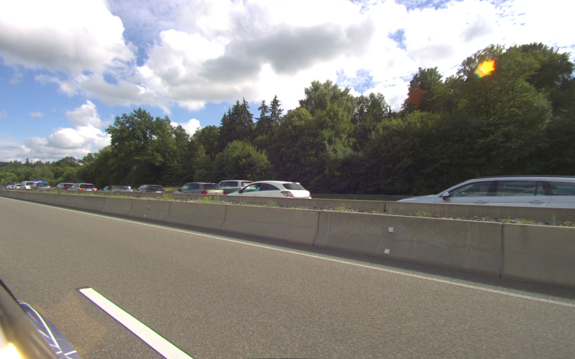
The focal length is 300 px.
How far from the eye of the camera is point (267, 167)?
50801 millimetres

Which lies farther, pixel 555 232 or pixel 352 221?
pixel 352 221

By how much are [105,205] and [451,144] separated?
31803mm

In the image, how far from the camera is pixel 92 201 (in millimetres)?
17493

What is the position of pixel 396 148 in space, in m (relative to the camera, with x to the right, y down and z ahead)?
(12.38, -3.14, 32.44)

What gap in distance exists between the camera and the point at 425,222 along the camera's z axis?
17.9 feet

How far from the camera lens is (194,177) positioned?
2883 inches

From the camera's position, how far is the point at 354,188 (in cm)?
3788

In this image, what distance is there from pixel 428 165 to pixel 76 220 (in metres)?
31.7

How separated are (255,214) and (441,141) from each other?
29387 millimetres

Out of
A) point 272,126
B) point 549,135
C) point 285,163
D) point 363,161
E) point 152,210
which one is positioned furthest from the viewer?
point 272,126

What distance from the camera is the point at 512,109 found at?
3005 centimetres

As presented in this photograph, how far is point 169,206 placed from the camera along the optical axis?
1155 centimetres

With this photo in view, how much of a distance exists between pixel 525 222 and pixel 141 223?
11437 millimetres

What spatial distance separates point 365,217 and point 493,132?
28.3m

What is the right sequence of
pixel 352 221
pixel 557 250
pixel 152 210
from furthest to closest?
pixel 152 210
pixel 352 221
pixel 557 250

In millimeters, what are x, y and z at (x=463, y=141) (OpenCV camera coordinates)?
(18022, -3647, 29854)

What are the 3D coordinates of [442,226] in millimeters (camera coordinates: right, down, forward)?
(2809, 821, 5267)

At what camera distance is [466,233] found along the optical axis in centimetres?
501

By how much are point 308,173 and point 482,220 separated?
123ft

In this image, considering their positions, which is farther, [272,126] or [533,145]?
[272,126]

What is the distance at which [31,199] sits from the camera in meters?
28.8

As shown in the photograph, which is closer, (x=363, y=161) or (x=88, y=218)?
(x=88, y=218)
